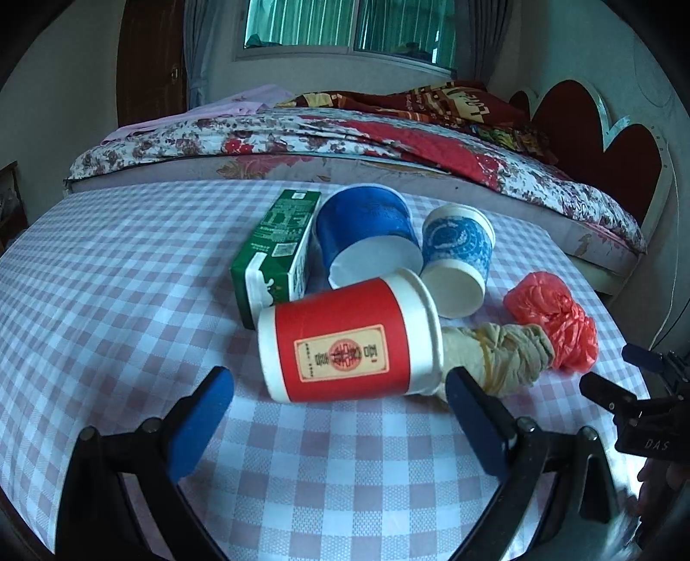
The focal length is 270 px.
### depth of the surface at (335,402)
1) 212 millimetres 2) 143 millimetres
2) 143 millimetres

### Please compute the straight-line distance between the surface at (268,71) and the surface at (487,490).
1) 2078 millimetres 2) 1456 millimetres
1) 2078 millimetres

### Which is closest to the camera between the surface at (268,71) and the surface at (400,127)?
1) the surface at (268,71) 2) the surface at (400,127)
2) the surface at (400,127)

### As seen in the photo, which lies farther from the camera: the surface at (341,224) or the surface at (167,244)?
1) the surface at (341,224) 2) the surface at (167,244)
2) the surface at (167,244)

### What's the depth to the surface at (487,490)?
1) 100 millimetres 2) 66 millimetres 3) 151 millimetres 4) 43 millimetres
1) 100 millimetres

